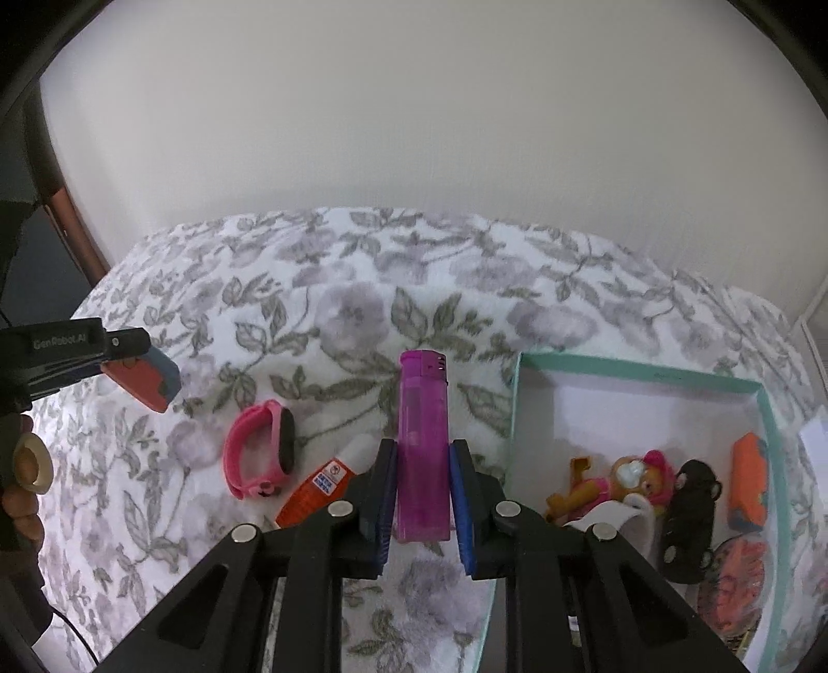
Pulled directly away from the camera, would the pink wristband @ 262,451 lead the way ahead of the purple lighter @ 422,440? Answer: yes
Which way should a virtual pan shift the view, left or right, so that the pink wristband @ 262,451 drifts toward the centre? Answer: left
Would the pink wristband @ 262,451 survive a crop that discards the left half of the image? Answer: no
